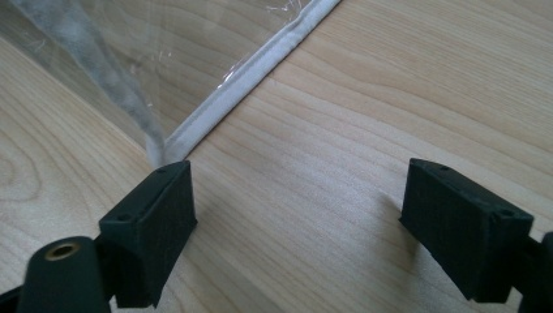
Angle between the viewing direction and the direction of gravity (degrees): 29
